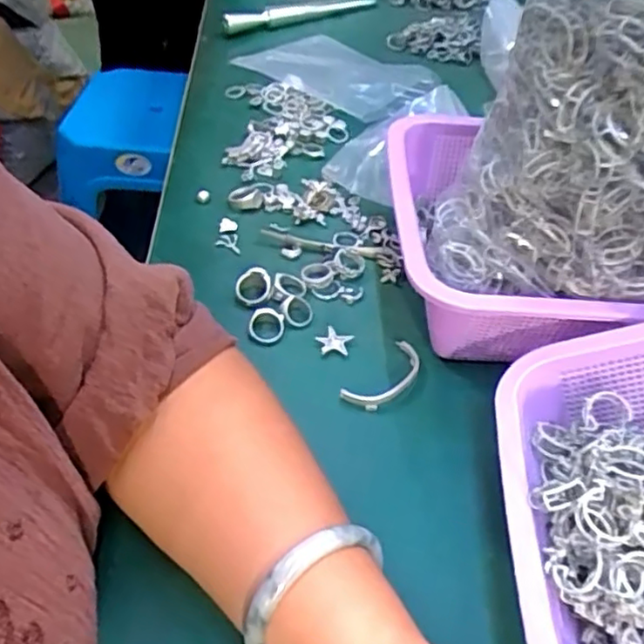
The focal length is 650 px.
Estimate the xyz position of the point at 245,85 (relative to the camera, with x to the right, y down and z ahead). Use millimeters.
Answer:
(-78, -239, 672)

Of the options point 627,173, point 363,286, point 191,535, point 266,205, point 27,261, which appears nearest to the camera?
point 27,261

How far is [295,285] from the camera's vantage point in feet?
1.535

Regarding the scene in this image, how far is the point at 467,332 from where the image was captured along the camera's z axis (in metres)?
0.388

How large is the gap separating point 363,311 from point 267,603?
0.820ft

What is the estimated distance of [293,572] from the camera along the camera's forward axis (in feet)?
0.813

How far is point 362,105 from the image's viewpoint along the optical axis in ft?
2.116

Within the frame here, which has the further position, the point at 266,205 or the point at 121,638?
the point at 266,205

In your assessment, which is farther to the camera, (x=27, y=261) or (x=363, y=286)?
(x=363, y=286)

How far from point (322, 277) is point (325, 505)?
22.4 centimetres

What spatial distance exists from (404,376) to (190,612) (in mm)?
192

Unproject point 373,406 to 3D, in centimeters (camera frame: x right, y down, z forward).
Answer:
(3.2, 5.2, 39.9)

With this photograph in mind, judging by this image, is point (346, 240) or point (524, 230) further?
point (346, 240)

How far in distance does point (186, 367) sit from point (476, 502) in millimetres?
174

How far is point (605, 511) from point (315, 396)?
0.595 ft

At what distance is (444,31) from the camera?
764 millimetres

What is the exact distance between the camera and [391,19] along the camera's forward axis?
81.9cm

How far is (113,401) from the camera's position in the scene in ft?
0.885

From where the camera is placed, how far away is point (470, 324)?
37.5 cm

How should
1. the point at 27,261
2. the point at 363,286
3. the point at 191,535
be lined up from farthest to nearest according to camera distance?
the point at 363,286
the point at 191,535
the point at 27,261

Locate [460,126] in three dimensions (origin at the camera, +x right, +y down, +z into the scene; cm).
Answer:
(10.6, -14.9, 50.2)

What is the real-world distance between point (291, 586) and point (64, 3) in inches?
102.75

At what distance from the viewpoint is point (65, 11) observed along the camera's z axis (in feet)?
7.830
